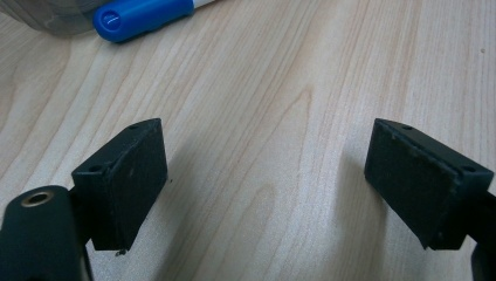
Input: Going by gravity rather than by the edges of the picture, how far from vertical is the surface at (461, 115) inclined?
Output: 90 deg
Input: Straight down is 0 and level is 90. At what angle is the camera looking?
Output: 23 deg
